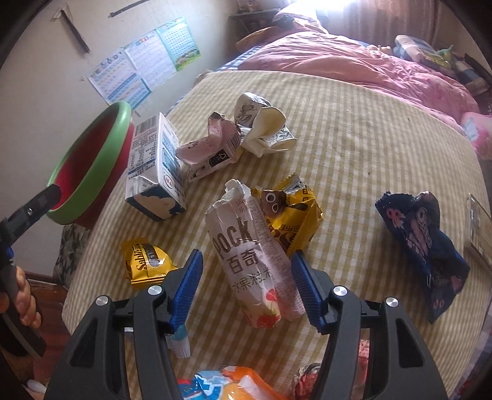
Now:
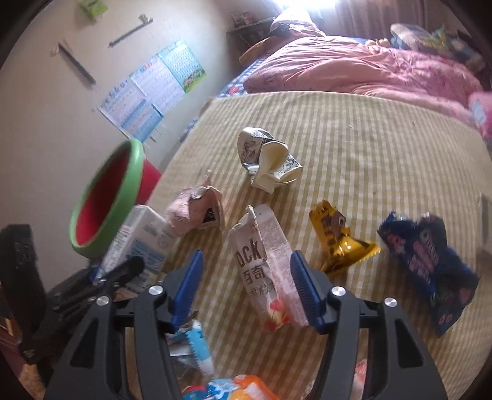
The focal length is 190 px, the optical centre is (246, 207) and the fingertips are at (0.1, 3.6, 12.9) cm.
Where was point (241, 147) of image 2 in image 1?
[238, 109]
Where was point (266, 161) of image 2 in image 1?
[260, 126]
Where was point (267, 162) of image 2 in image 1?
[260, 127]
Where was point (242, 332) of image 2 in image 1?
[219, 321]
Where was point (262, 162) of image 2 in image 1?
[255, 125]
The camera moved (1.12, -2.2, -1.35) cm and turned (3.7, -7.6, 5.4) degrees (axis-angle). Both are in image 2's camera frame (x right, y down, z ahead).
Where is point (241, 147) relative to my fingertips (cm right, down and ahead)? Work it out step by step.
In image 1: (238, 109)
Lens distortion: too large to triangulate
Depth by eye: about 20.4 cm
Right of the camera: about -0.6 cm
Down from the camera: about -6.8 cm
Offset = (right, down, depth) - fingertips = (-0.6, -6.8, 20.4) - (0.1, 3.6, 12.9) = (-0.7, -10.4, 7.5) cm
If I closed now, would that point be between the fingertips? no
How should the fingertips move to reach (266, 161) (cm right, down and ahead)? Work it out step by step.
In image 1: (260, 126)
Lens distortion: too large to triangulate
Depth by eye: about 16.8 cm
Right of the camera = (x - centre x) * depth / focal length = (266 - 246) * 16.8 / 190 = 1.8 cm
Down from the camera = (y - centre y) * depth / focal length = (161 - 207) * 16.8 / 190 = -4.1 cm
Offset = (right, down, depth) - fingertips = (1.8, -4.1, 16.8) - (0.1, 3.6, 12.9) = (1.7, -7.7, 3.9) cm
If I closed now, would that point be between the fingertips? no
